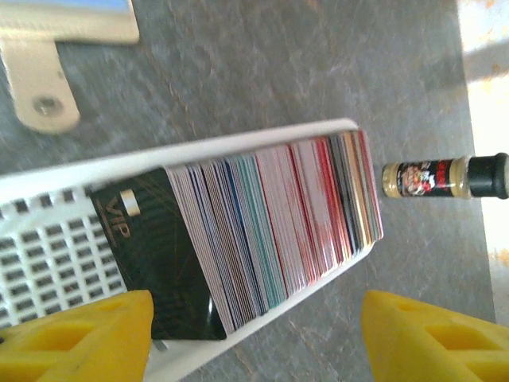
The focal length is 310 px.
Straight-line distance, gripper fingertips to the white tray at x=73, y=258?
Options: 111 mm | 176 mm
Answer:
111 mm
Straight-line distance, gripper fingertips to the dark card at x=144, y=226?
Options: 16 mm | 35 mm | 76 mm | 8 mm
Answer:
76 mm
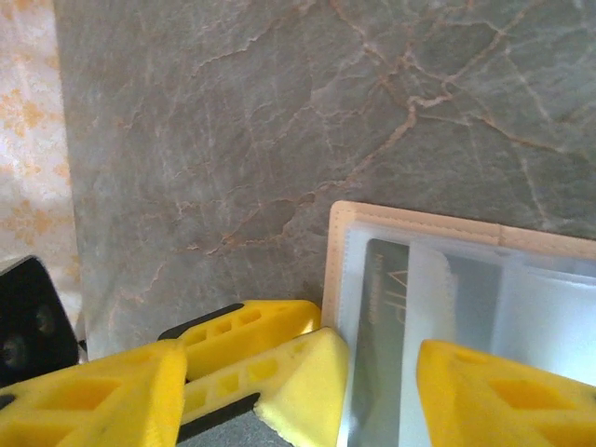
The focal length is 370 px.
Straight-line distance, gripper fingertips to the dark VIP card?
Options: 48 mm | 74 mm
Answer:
48 mm
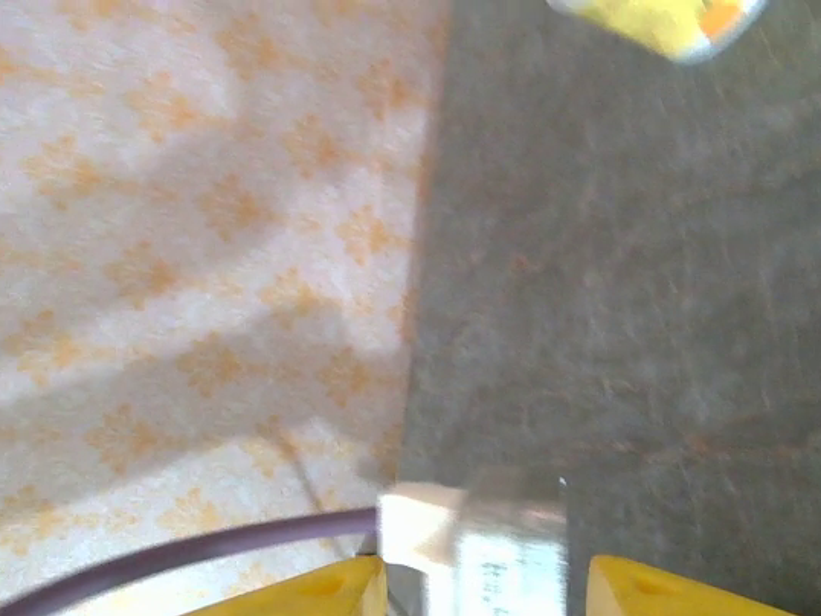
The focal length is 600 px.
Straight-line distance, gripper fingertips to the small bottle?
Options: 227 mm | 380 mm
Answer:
227 mm
